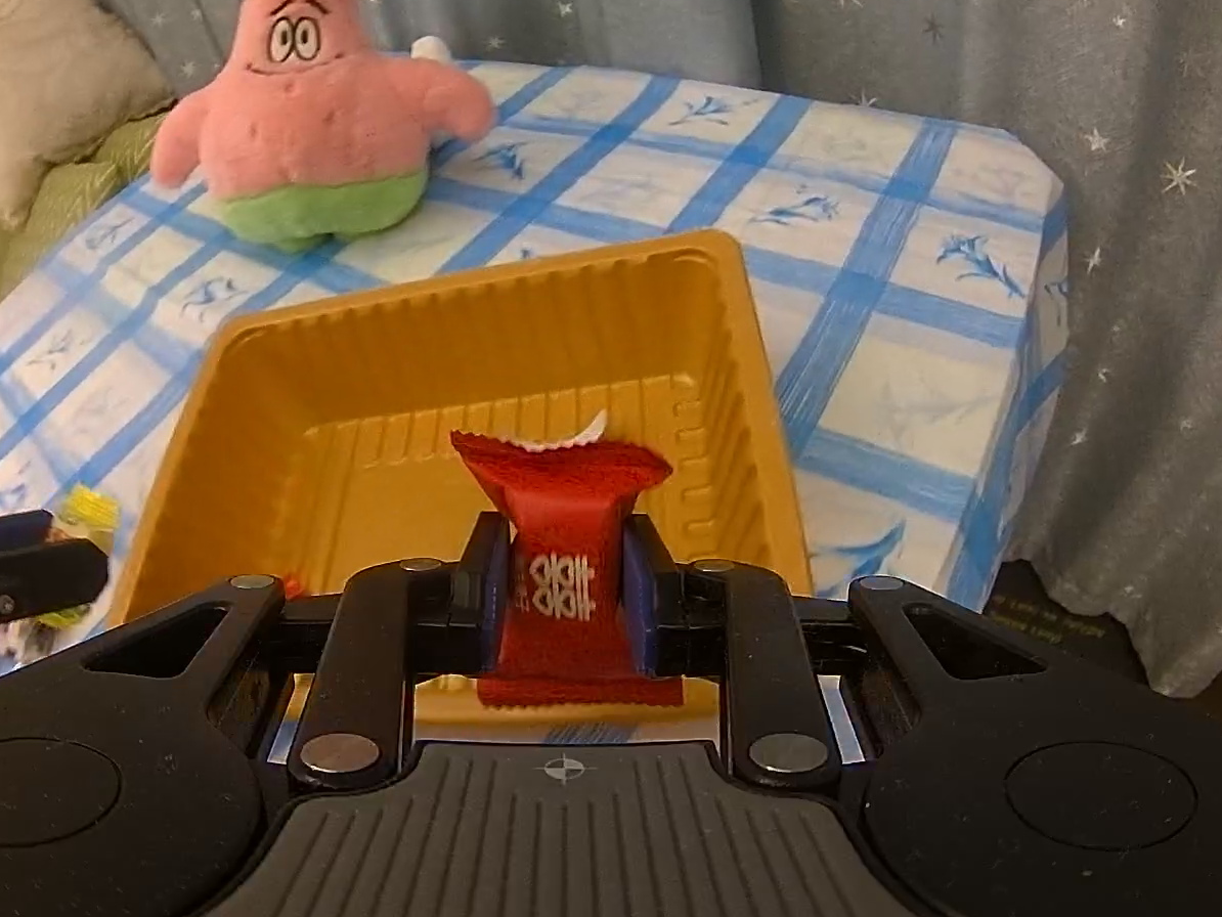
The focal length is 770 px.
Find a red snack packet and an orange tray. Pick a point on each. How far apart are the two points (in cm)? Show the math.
Red snack packet: at (567, 501), depth ≈ 13.6 cm
Orange tray: at (311, 461), depth ≈ 39.1 cm
Difference across the image ≈ 13.9 cm
Depth difference = 39.1 - 13.6 = 25.5 cm
Total distance = √(difference across the image² + depth difference²) = √(13.9² + 25.5²) = 29.0 cm
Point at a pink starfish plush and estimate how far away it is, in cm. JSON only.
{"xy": [311, 132], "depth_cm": 45.3}
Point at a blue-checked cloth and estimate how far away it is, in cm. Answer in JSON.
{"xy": [903, 244], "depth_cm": 42.0}
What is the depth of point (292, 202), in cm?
47.9
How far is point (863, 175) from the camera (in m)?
0.480
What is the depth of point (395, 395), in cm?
39.4
